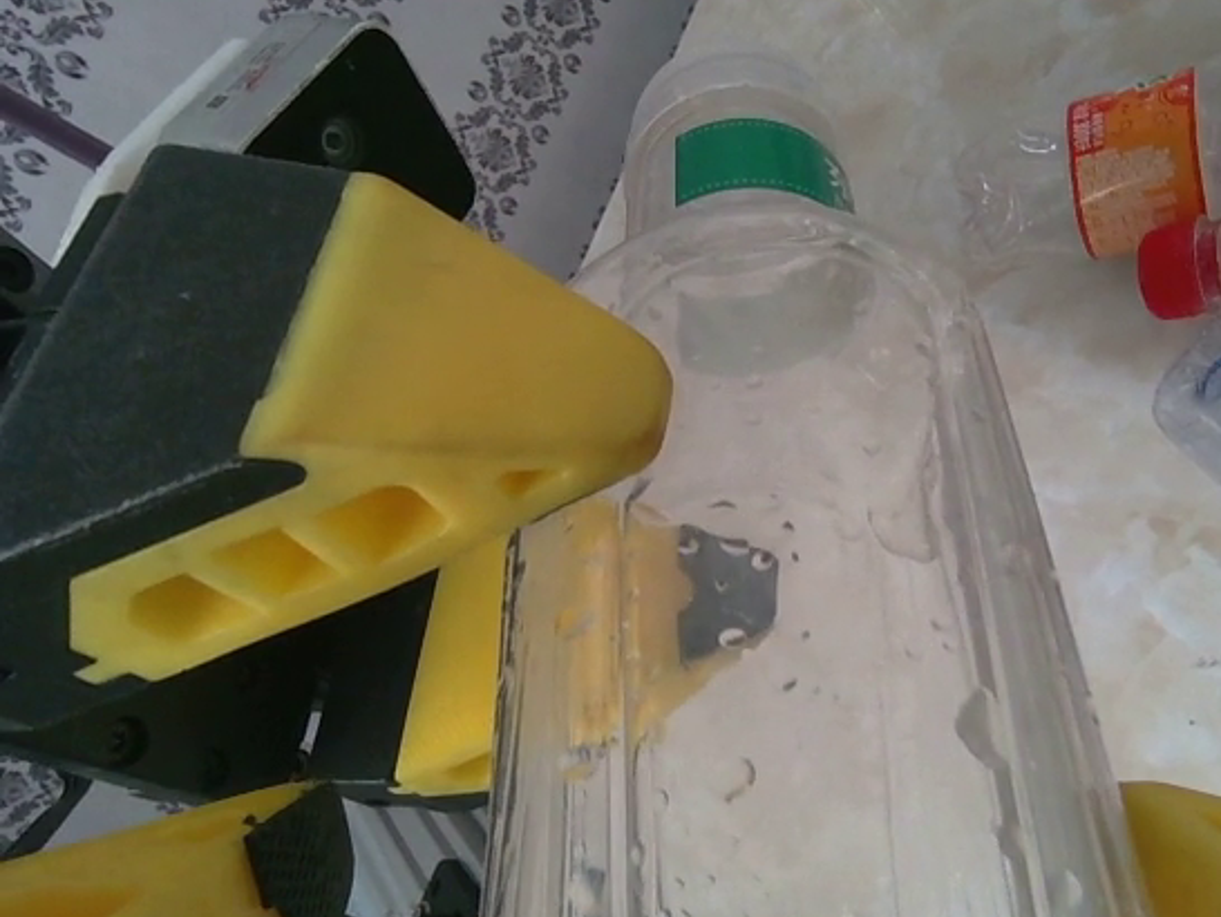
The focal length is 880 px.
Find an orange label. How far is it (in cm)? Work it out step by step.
Pixel: (1134, 173)
Edges: (1128, 90), (1143, 234)
Size in the image = sqrt((1143 - 1128)^2 + (234 - 90)^2) = 145 px
Physical size: about 5.0 cm
Distance = focal length * physical size / size in the image = 880 * 5.0 / 145 = 30.3 cm
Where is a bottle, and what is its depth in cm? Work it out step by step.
Pixel: (1175, 148)
Edges: (1174, 73), (1217, 214)
Size in the image = sqrt((1217 - 1174)^2 + (214 - 73)^2) = 147 px
Physical size: about 5.1 cm
Distance = focal length * physical size / size in the image = 880 * 5.1 / 147 = 30.5 cm
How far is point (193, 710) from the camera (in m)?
0.125
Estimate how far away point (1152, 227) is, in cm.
30.6
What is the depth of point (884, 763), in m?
0.071
